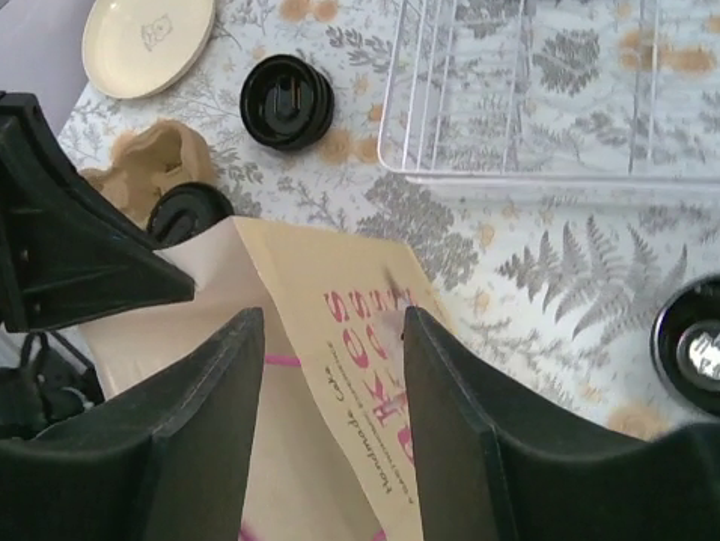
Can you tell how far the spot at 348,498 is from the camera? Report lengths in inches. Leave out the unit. 10.3
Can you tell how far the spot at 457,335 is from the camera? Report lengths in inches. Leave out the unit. 20.3
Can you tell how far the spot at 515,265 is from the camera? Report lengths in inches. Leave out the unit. 20.1
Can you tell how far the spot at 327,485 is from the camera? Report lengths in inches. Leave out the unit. 10.4
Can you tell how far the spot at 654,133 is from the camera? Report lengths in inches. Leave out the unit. 19.2
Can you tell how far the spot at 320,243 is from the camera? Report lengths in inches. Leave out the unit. 12.7
